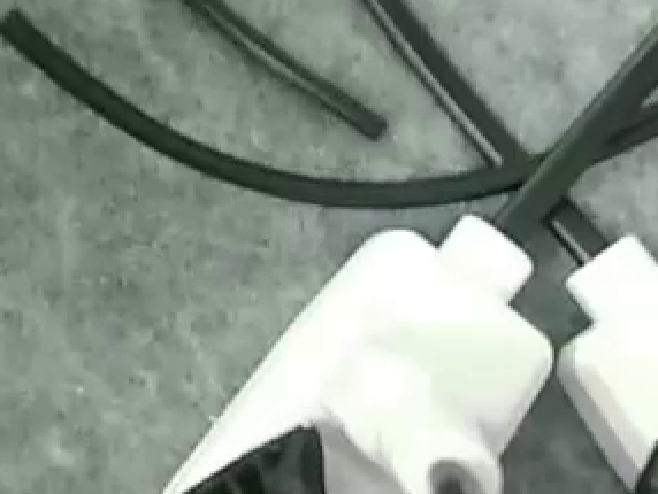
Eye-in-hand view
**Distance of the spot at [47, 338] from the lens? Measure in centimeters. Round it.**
15 cm

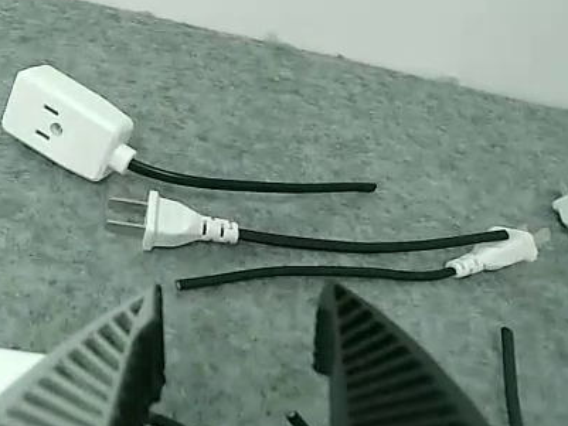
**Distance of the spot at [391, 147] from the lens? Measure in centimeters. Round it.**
36 cm

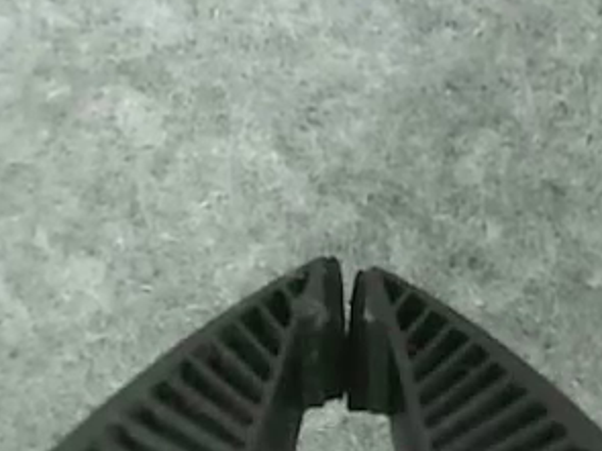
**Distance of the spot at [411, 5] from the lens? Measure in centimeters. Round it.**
16 cm

